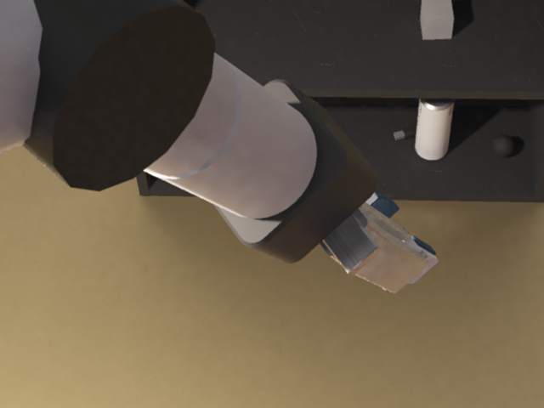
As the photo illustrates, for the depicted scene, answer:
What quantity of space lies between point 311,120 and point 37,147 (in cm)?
16.7

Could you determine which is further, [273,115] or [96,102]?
[273,115]

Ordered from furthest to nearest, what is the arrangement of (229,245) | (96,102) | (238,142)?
(229,245), (238,142), (96,102)

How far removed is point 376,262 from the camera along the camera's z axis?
1.767ft

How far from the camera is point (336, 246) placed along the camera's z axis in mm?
517

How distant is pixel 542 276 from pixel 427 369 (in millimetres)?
243

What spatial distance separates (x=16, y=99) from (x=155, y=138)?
56 mm

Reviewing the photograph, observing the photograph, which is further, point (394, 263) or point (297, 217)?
point (394, 263)

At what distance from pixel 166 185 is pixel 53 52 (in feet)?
5.436

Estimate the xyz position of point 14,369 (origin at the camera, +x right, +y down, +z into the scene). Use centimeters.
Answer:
(-38.2, 24.5, 182.2)

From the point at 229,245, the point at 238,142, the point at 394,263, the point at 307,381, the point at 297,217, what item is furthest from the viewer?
the point at 229,245

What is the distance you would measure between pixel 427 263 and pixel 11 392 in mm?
1329

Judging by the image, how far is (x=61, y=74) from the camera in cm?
33.3

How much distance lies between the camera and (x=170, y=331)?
184.9 cm

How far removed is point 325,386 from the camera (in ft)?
5.863

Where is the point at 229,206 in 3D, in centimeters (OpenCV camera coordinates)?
(-1.6, 0.1, 47.0)

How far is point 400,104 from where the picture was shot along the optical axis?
2068mm

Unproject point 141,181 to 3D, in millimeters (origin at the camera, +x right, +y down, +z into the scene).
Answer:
(-209, -36, 1966)

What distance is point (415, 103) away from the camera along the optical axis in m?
2.065

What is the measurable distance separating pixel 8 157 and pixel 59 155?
68.95 inches

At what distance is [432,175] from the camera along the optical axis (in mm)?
1982

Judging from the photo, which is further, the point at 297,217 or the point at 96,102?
the point at 297,217

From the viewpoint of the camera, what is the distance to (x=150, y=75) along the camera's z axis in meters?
0.357
